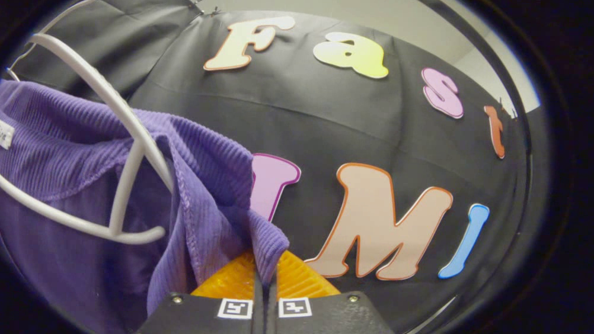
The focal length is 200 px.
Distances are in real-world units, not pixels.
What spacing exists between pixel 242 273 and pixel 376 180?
0.338m

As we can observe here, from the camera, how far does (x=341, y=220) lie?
14.28 inches

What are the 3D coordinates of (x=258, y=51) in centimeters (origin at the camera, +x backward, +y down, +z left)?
(-48.9, -42.1, 10.4)

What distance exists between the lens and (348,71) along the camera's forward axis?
474 millimetres

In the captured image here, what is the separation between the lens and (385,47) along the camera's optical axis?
1.693 feet

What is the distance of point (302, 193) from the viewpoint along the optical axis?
1.258 ft

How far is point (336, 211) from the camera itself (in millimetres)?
371

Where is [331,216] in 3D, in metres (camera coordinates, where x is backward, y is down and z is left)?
(-0.370, 0.113, -0.073)

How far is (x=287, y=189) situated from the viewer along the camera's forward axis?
1.267 feet

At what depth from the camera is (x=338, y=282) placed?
1.164 feet

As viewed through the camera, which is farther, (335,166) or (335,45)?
(335,45)

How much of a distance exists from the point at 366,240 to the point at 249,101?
0.458 m

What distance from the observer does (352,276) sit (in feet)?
1.168

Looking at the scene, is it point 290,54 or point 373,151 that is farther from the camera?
point 290,54

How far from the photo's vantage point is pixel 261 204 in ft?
1.251

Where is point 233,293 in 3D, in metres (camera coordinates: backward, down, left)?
(-0.073, 0.075, 0.029)

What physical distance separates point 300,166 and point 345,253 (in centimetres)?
23.5

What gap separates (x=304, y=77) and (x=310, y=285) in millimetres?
512

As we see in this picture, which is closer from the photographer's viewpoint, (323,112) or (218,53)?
(323,112)

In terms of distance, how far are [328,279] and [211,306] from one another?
0.388 m

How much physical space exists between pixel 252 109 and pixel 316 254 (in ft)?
1.333
